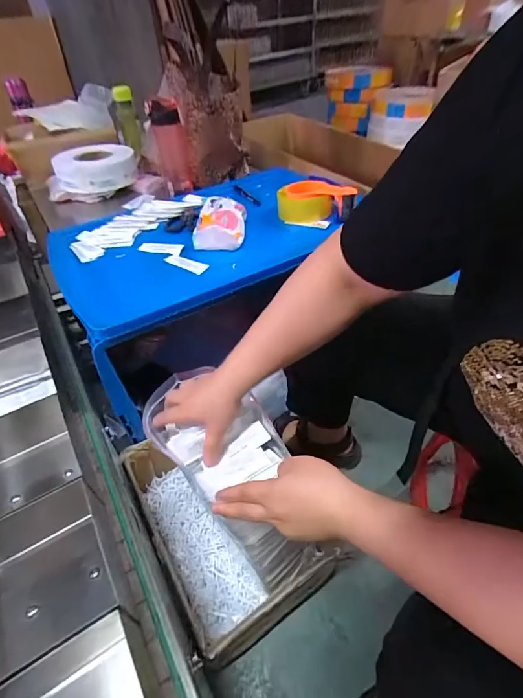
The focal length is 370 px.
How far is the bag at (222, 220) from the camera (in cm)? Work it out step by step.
Endpoints: (219, 196), (219, 250)
Actual span: about 11.0 cm
Span in pixels = 250 - 196 = 54 px
Distance = focal length * actual span / span in pixels = 370 * 11.0 / 54 = 75.4 cm
